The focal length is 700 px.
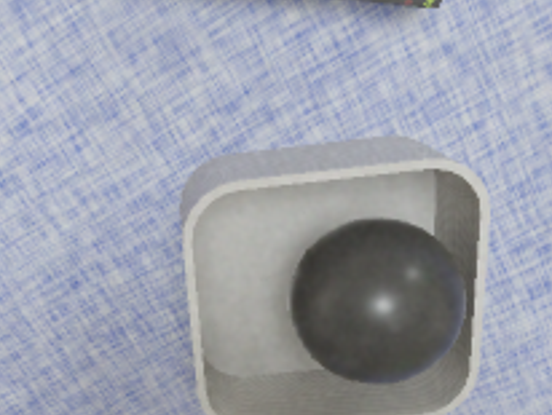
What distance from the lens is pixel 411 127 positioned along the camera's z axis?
269 millimetres

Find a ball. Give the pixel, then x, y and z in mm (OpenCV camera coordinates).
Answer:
(376, 301), at (30, 29, 223)

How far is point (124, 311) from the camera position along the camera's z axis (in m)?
0.271

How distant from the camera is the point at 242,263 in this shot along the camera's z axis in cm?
27.0

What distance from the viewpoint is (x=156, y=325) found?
0.275m

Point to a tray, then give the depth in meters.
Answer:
[266,253], 0.271 meters

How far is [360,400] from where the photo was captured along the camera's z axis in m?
0.264

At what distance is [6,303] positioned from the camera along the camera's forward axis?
0.863ft

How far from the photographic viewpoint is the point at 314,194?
0.267 metres

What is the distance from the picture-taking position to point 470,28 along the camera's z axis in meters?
0.263
